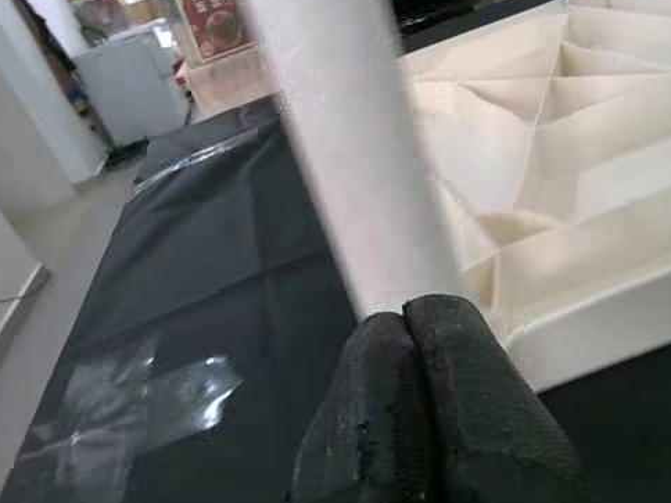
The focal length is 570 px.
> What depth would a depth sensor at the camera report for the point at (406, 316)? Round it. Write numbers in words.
nine centimetres
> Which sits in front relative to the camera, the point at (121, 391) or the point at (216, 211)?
the point at (121, 391)
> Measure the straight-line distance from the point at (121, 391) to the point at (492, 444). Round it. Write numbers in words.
twenty-eight centimetres
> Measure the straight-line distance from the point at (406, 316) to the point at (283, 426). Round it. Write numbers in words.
sixteen centimetres
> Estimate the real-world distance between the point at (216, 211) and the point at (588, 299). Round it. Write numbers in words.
thirty-five centimetres
